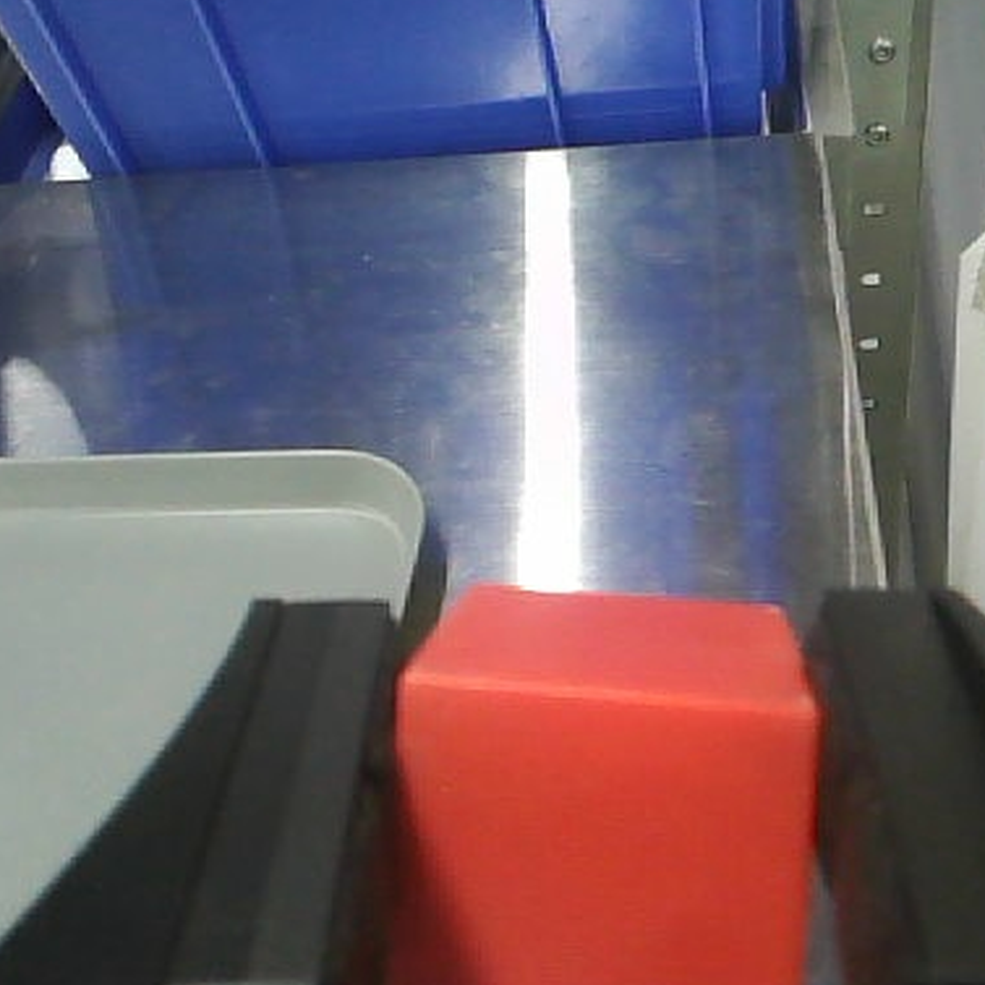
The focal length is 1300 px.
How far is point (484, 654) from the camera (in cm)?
10.5
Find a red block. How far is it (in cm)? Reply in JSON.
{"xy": [607, 753], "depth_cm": 10.0}
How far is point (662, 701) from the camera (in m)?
0.10
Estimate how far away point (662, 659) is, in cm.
10.8
